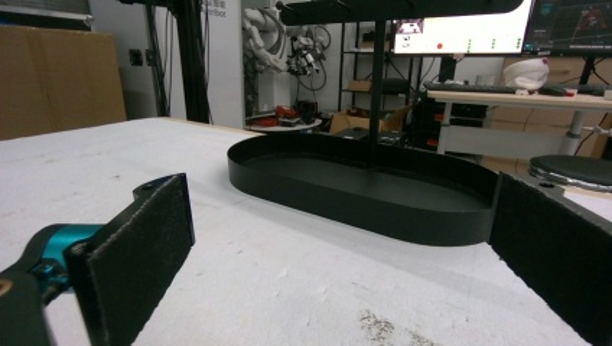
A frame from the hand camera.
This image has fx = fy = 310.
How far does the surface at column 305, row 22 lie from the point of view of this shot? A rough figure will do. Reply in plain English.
The camera is 14 inches from the surface at column 305, row 22.
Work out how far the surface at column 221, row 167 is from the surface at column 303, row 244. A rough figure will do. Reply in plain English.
It comes to 8 inches.
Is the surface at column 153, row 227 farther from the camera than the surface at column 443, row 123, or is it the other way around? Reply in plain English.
The surface at column 443, row 123 is further.
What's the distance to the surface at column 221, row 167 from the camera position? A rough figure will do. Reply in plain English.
16 inches, roughly.
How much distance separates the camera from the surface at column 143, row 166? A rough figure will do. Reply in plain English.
Roughly 16 inches from the viewpoint.
